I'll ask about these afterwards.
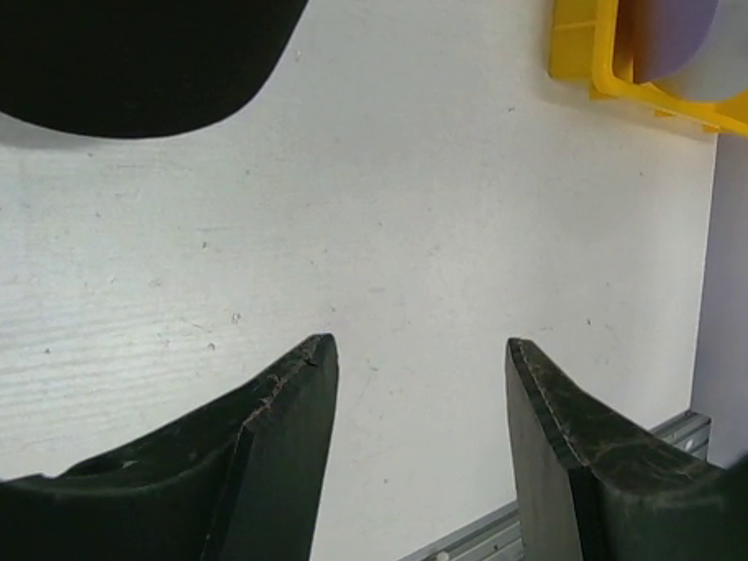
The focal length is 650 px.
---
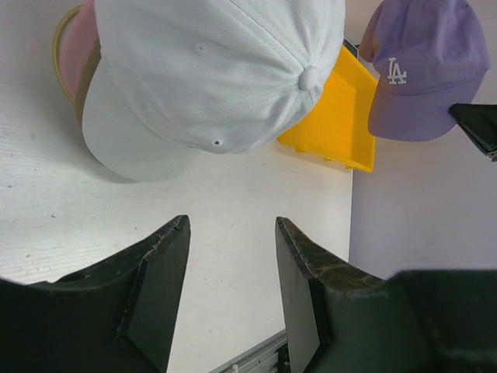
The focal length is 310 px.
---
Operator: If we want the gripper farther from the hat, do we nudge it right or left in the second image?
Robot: Right
